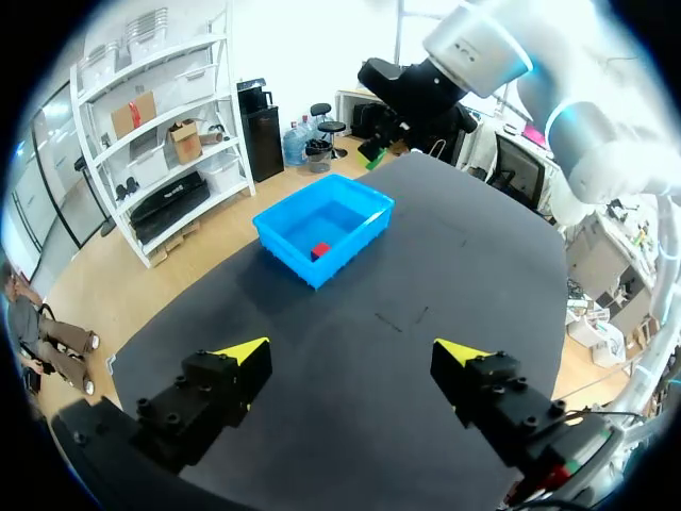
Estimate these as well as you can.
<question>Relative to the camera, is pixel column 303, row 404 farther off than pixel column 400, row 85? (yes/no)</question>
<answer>yes</answer>
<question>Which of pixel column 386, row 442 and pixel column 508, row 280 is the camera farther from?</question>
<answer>pixel column 508, row 280</answer>
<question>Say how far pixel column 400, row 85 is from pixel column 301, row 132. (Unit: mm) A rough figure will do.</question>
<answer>2116</answer>
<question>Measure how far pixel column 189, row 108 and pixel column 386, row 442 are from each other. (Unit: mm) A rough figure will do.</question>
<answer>1767</answer>
